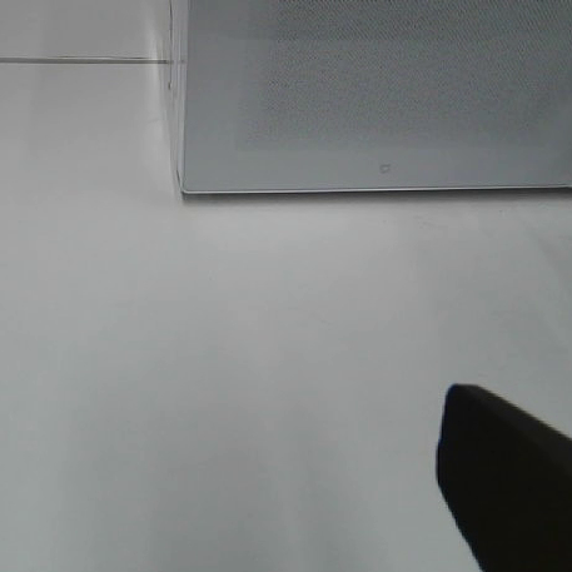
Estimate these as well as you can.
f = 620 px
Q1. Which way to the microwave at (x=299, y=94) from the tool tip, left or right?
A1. The microwave at (x=299, y=94)? right.

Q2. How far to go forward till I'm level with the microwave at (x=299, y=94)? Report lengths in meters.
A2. 0.379m forward.

